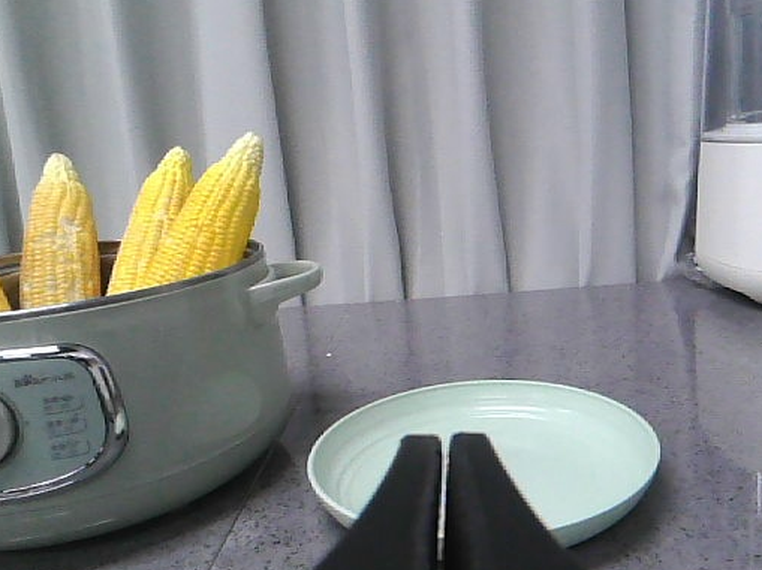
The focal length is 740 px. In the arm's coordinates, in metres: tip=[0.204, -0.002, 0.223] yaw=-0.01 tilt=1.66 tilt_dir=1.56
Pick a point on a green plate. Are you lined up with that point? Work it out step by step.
Green plate: at (566, 448)
Going straight down, the gripper lands: below the picture
Error right in the picture ~ 0.071 m
Error up in the picture ~ 0.306 m
Picture right, in the arm's axes = (cos(yaw), sin(yaw)) = (cos(-0.01), sin(-0.01)) = (1.000, -0.010)
Picture up, in the arm's axes = (-sin(yaw), cos(yaw)) = (0.010, 1.000)
Move = error right * picture right + error up * picture up = 0.071 * (1.000, -0.010) + 0.306 * (0.010, 1.000) = (0.074, 0.305) m
Goal = tip + move = (0.204, -0.002) + (0.074, 0.305) = (0.278, 0.303) m
Distance to move = sqrt(0.074**2 + 0.305**2) = 0.314 m
Lined up (within 0.02 m)? 0.314 >= 0.02, so no
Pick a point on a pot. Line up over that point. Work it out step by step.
Pot: at (117, 400)
Going straight down, the gripper lands: below the picture
Error right in the picture ~ -0.165 m
Error up in the picture ~ 0.240 m
Picture right, in the arm's axes = (cos(yaw), sin(yaw)) = (cos(-0.01), sin(-0.01)) = (1.000, -0.010)
Picture up, in the arm's axes = (-sin(yaw), cos(yaw)) = (0.010, 1.000)
Move = error right * picture right + error up * picture up = -0.165 * (1.000, -0.010) + 0.240 * (0.010, 1.000) = (-0.163, 0.242) m
Goal = tip + move = (0.204, -0.002) + (-0.163, 0.242) = (0.041, 0.240) m
Distance to move = sqrt((-0.163)**2 + 0.242**2) = 0.292 m
Lined up before the move (within 0.02 m)? 0.292 >= 0.02, so no
